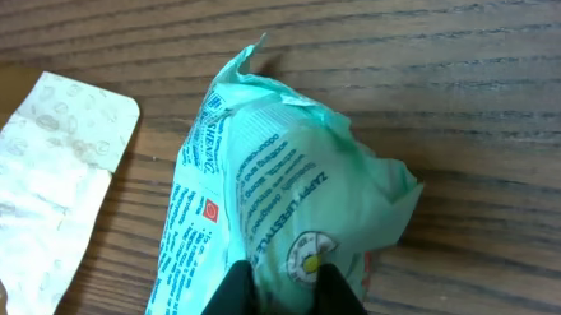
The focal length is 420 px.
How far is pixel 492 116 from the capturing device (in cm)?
11.6

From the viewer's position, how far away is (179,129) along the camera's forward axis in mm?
149

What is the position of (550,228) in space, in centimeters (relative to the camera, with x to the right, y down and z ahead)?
(7.5, 2.0, 11.2)

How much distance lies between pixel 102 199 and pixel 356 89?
9.9 centimetres

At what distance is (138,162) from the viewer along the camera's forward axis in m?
0.155

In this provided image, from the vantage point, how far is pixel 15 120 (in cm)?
15.6

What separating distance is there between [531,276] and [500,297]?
10 millimetres

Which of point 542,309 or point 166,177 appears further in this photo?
point 166,177

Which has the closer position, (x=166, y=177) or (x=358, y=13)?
(x=358, y=13)

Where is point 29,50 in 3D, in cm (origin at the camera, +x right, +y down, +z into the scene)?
(-10.4, -4.5, 17.2)

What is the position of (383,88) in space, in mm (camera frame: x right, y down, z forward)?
(32, -21, 126)

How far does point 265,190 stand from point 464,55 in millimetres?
74

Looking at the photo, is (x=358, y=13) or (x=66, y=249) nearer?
(x=358, y=13)

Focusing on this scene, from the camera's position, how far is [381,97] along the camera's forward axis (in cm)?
12.6

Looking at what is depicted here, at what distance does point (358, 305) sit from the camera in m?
0.074

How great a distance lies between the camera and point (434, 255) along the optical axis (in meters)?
0.122

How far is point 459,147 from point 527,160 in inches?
0.72

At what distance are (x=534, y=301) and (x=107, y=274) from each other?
144mm

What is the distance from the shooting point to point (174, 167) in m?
0.150

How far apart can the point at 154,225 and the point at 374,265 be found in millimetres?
79

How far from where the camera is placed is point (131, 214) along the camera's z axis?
0.157 m
